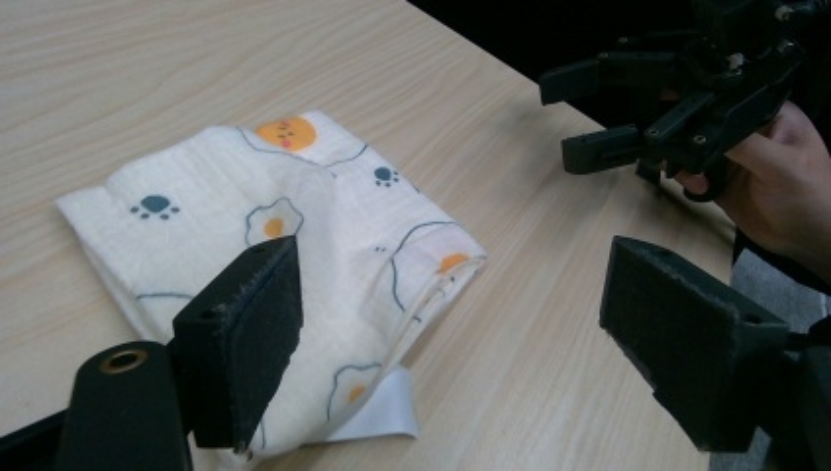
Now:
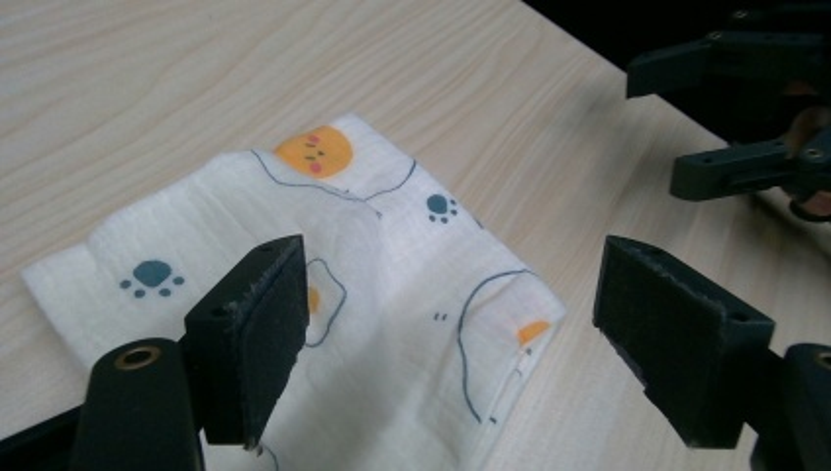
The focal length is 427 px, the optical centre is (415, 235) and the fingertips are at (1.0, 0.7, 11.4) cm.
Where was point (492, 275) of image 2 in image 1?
[424, 223]
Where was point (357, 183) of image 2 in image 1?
[319, 155]
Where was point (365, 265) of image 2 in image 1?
[320, 204]
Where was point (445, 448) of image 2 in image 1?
[377, 332]
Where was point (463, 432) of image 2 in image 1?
[390, 317]
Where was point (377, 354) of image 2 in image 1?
[328, 267]
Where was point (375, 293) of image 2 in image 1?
[328, 226]
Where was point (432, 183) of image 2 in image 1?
[379, 159]
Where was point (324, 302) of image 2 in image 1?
[286, 226]
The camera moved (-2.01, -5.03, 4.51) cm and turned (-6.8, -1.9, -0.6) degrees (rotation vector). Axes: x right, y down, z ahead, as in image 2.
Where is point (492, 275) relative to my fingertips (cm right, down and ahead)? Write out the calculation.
In image 1: (424, 223)
Lens distortion: small
Corrected for the turn = (424, 223) rotated by (6.8, 1.9, 0.6) degrees = (439, 172)
Disparity in y = 172 - 275 = -103 px
Pixels from centre = 172 - 235 = -63 px
Depth = (focal length * move down - pixels from centre * move ahead) / disparity = (427 * (-5.03) - (-63) * 4.51) / (-103) = (-2147.81 - (-284.13)) / (-103) = -1863.68 / (-103) = 18.1 cm
Right of the camera = (x - centre x) * depth / focal length = (492 - 415) * 18.1 / 427 = 3.3 cm
Down from the camera = (y - centre y) * depth / focal length = (275 - 235) * 18.1 / 427 = 1.7 cm
Offset = (right, down, depth) - fingertips = (3.3, 1.7, 18.1) - (1.0, 0.7, 11.4) = (2.3, 1.0, 6.7) cm
Would the fingertips close on that exact spot? no
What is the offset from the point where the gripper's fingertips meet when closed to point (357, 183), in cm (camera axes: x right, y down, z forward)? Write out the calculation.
In image 1: (319, 155)
Lens distortion: small
Corrected for the turn = (319, 155) rotated by (6.8, 1.9, 0.6) degrees = (332, 101)
Disparity in y = 101 - 183 = -82 px
Pixels from centre = 101 - 235 = -134 px
Depth = (focal length * move down - pixels from centre * move ahead) / disparity = (427 * (-5.03) - (-134) * 4.51) / (-82) = (-2147.81 - (-604.34)) / (-82) = -1543.47 / (-82) = 18.8 cm
Right of the camera = (x - centre x) * depth / focal length = (357 - 415) * 18.8 / 427 = -2.6 cm
Down from the camera = (y - centre y) * depth / focal length = (183 - 235) * 18.8 / 427 = -2.3 cm
Offset = (right, down, depth) - fingertips = (-2.6, -2.3, 18.8) - (1.0, 0.7, 11.4) = (-3.6, -3.0, 7.4) cm
Would the fingertips close on that exact spot? no
